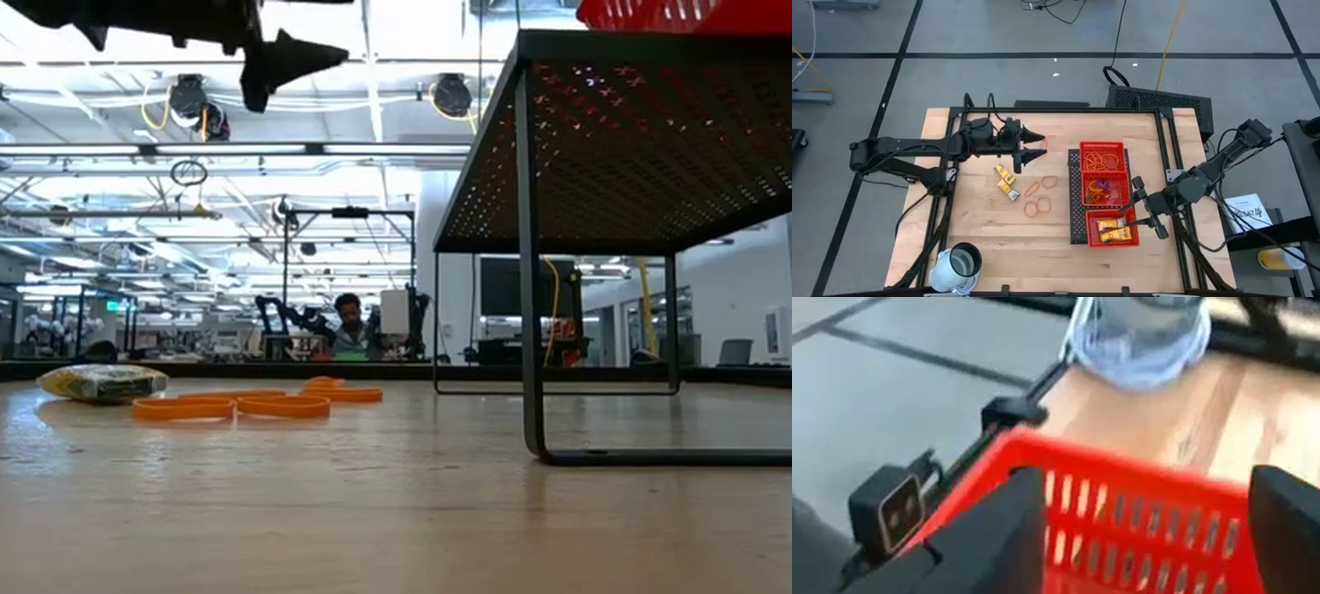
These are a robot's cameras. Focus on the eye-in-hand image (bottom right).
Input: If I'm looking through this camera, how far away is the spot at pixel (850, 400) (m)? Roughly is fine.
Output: About 2.06 metres.
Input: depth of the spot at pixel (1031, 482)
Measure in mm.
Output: About 99 millimetres.
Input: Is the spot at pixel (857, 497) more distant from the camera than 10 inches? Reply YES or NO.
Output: YES.
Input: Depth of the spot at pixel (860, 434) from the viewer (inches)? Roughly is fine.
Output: About 75 inches.
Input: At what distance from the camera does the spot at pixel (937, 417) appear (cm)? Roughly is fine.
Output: About 199 centimetres.
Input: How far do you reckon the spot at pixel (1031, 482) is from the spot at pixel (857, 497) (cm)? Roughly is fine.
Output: About 34 centimetres.
